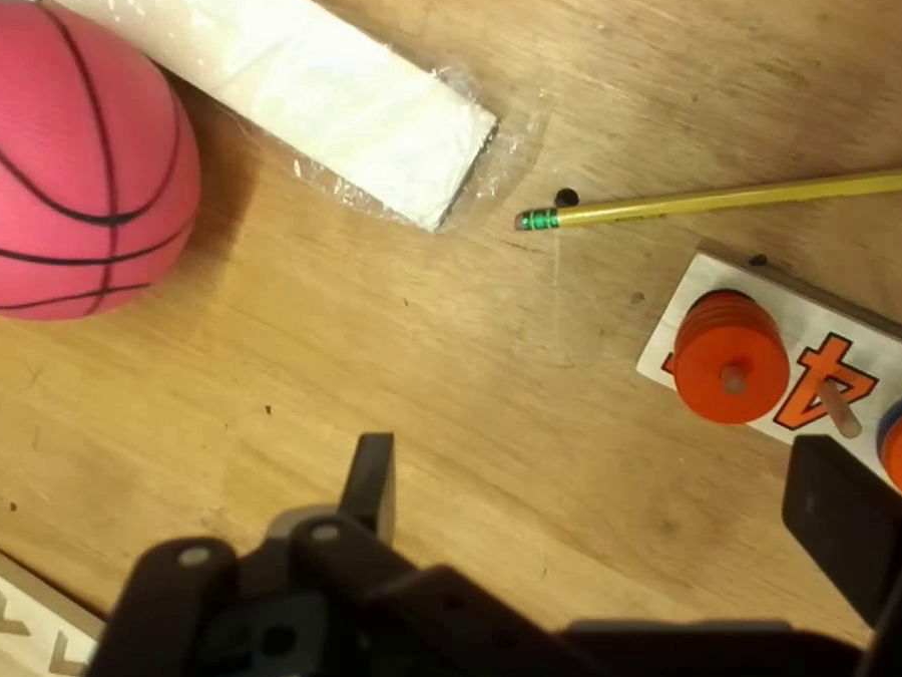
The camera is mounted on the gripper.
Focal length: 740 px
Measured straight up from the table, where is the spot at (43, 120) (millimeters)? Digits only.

95

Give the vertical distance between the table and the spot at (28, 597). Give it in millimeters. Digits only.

17

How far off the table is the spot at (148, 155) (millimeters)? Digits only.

66

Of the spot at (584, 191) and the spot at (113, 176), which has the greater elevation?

spot at (113, 176)

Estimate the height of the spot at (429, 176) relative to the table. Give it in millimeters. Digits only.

22

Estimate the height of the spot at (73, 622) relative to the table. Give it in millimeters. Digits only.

16

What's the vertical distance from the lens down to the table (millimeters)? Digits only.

303

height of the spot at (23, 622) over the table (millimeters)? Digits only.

18

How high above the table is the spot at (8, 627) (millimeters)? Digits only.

18

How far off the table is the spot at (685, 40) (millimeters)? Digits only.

0

